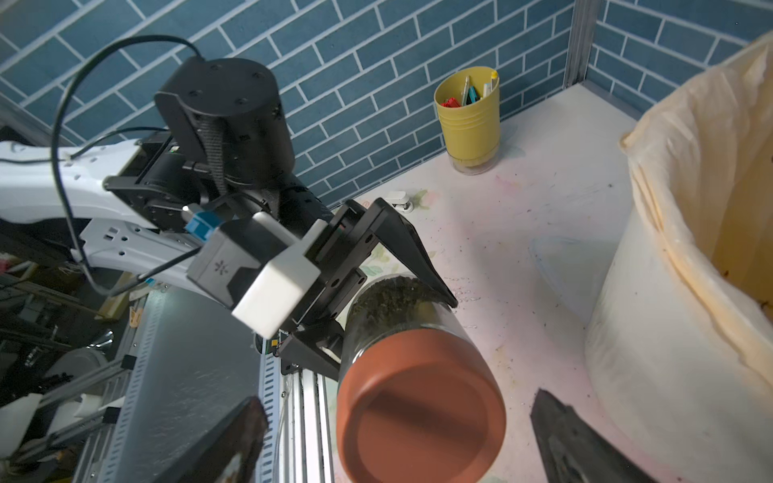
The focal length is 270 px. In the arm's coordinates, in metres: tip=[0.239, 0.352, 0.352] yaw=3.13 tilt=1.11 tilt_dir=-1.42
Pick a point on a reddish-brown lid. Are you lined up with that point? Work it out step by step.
Reddish-brown lid: at (420, 415)
Going straight down, the gripper lands at: (412, 415)
Offset right in the picture ≈ 0.002 m
Offset up in the picture ≈ 0.000 m
Picture right, in the arm's axes = (cos(yaw), sin(yaw)) = (cos(3.13), sin(3.13)) = (-1.000, 0.012)
Picture up, in the arm's axes = (-sin(yaw), cos(yaw)) = (-0.012, -1.000)
Move = offset right × picture right + offset up × picture up = 0.002 × (-1.000, 0.012) + 0.000 × (-0.012, -1.000) = (-0.002, 0.000) m
New position = tip + move = (0.239, 0.352) + (-0.002, 0.000) = (0.237, 0.352) m
Distance to move = √((-0.002)² + 0.000²) = 0.002 m
Lined up (within 0.02 m)? 0.002 < 0.02, so yes
